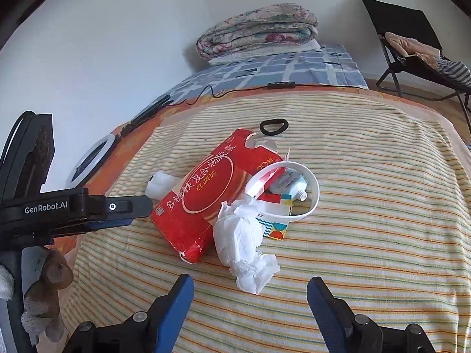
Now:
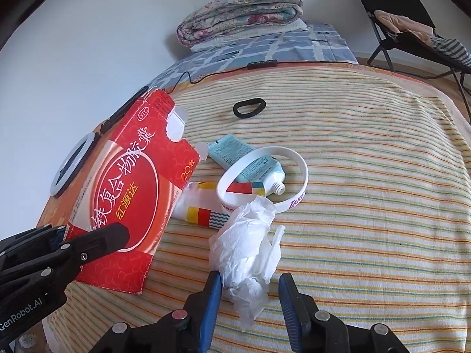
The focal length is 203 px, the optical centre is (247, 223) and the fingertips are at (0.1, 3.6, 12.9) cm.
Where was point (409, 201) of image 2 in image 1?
[406, 210]
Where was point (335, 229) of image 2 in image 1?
[345, 229]
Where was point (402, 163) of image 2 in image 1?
[401, 180]
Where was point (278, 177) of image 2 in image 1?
[301, 186]
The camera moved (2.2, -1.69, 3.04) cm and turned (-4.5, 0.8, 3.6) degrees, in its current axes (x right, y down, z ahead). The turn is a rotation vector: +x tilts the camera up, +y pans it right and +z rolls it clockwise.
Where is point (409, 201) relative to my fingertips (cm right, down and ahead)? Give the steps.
Match in image 1: (406, 210)
Lens distortion: large, but it mostly cancels out here
With the camera's turn undone = (406, 210) rotated by (4.5, -0.8, -3.6) degrees = (401, 184)
Parallax in y = 184 - 201 = -17 px
Pixels from centre = 184 - 223 = -39 px
Depth = (focal length · move down - pixels from centre · move ahead) / parallax = (203 · (-1.69) - (-39) · 3.04) / (-17) = (-343.07 - (-118.56)) / (-17) = -224.51 / (-17) = 13.2 cm
Right of the camera ≈ 13.9 cm
Down from the camera ≈ -1.9 cm
From the fingertips = (right, down, depth) - fingertips = (13.9, -1.9, 13.2) - (0.1, 3.6, 12.9) = (13.8, -5.5, 0.3) cm
Between the fingers? no
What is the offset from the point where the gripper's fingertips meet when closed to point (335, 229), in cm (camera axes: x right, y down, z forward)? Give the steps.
Match in image 1: (345, 229)
Lens distortion: small
With the camera's turn undone = (345, 229) rotated by (4.5, -0.8, -3.6) degrees = (341, 207)
Parallax in y = 207 - 229 = -22 px
Pixels from centre = 207 - 223 = -16 px
Depth = (focal length · move down - pixels from centre · move ahead) / parallax = (203 · (-1.69) - (-16) · 3.04) / (-22) = (-343.07 - (-48.64)) / (-22) = -294.43 / (-22) = 13.4 cm
Right of the camera ≈ 6.2 cm
Down from the camera ≈ 0.4 cm
From the fingertips = (right, down, depth) - fingertips = (6.2, 0.4, 13.4) - (0.1, 3.6, 12.9) = (6.1, -3.2, 0.5) cm
Between the fingers? no
